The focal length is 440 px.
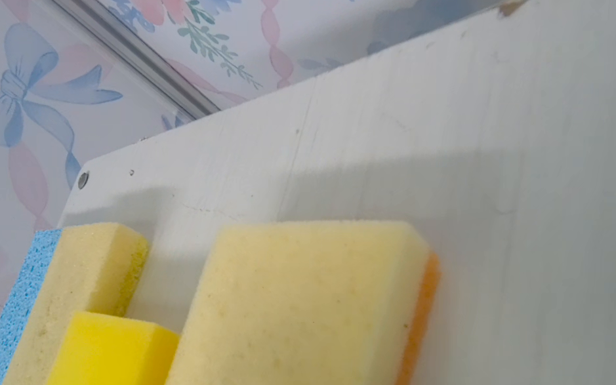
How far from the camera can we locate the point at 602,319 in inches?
3.56

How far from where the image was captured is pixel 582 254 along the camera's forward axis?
0.324ft

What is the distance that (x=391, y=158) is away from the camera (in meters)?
0.144

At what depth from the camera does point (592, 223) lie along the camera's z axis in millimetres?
101

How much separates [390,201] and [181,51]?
55.1 cm

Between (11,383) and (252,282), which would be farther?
(11,383)

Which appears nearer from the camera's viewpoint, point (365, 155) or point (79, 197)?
point (365, 155)

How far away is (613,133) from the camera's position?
108 millimetres

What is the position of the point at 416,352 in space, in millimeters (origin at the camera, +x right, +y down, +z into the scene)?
(26, 38, 108)

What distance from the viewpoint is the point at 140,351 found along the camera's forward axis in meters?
0.136

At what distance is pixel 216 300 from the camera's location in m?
0.131

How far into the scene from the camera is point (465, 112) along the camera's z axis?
13.6cm

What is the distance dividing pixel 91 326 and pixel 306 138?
0.110 m

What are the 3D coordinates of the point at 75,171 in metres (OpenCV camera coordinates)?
(-0.325, -0.026, 0.592)

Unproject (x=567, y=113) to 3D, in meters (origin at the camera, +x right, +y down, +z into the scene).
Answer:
(0.061, -0.016, 0.117)

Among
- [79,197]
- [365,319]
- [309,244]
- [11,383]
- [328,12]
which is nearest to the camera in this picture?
[365,319]

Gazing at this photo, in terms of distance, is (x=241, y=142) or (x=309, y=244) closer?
(x=309, y=244)

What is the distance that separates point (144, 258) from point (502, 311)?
0.164 meters

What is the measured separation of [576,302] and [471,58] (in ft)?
0.249

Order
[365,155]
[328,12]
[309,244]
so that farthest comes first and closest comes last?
[328,12] → [365,155] → [309,244]

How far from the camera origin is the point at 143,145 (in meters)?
0.275

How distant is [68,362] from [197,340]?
74mm

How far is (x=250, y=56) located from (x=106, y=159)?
0.973ft
